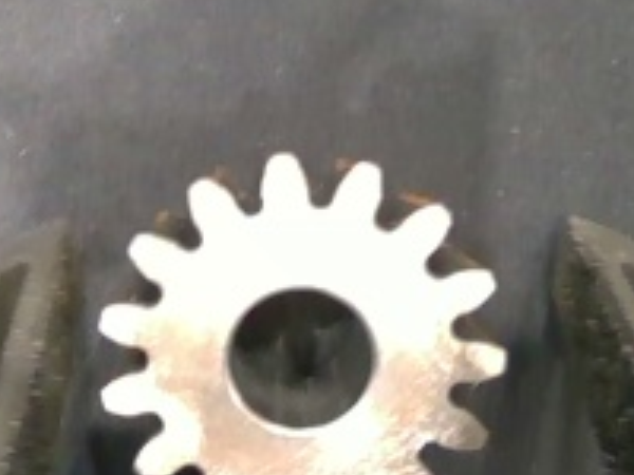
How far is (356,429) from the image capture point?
0.106m

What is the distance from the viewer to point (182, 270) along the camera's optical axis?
100 mm

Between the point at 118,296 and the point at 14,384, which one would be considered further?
the point at 118,296

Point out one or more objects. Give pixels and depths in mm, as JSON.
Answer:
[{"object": "smaller gear", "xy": [299, 349], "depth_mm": 124}]

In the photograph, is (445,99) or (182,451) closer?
(182,451)

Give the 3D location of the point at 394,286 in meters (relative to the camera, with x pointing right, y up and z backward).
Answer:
(0.007, -0.005, -0.101)

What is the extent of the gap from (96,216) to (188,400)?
0.109 ft

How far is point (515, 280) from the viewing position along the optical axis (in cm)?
13.2

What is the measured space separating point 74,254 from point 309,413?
0.033 metres

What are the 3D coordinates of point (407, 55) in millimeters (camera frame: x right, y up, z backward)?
(11, 22, -128)

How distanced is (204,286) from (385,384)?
0.068 ft

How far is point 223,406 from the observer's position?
0.105m

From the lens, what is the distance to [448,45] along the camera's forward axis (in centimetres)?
12.8

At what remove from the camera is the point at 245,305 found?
10.0 centimetres

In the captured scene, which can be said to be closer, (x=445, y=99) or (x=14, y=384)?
(x=14, y=384)

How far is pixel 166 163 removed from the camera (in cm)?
12.8

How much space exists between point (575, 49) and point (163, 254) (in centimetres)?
5.9

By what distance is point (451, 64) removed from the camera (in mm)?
129
